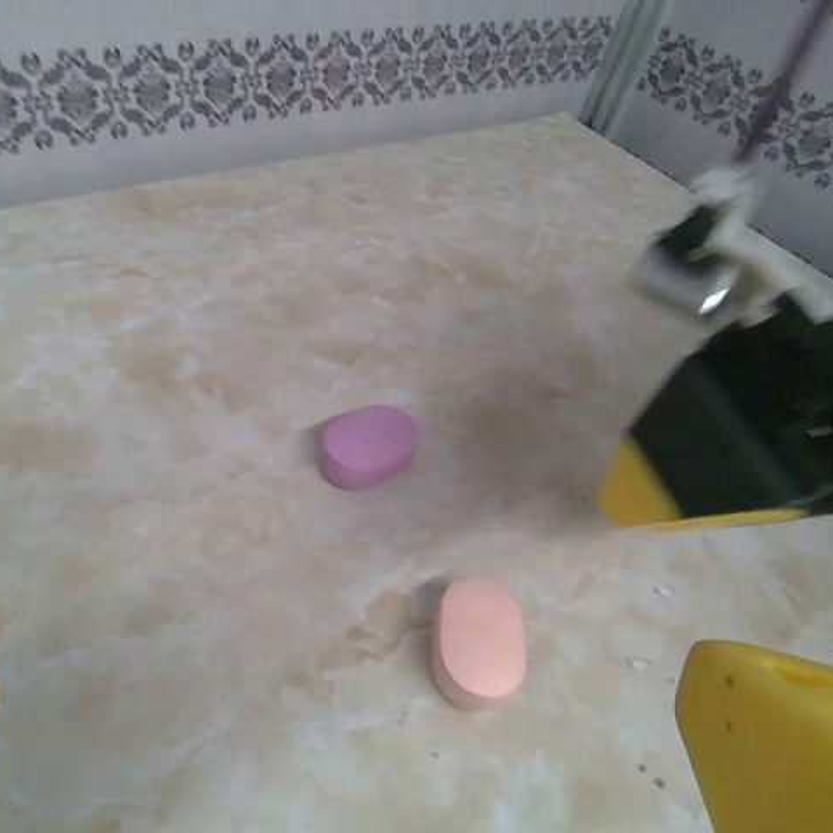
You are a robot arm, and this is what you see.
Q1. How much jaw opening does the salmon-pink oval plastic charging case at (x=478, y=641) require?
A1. 4.3 cm

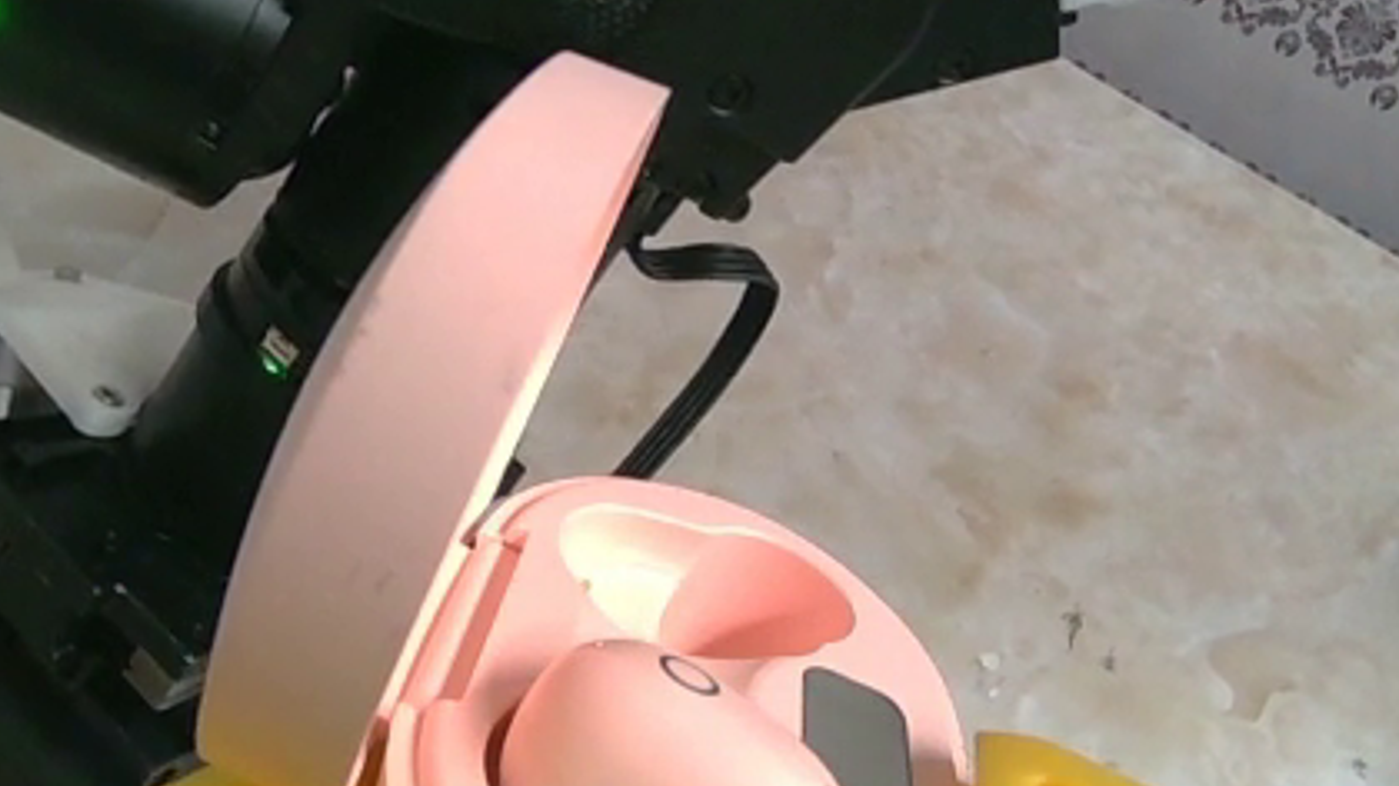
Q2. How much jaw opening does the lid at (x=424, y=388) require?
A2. 1.1 cm

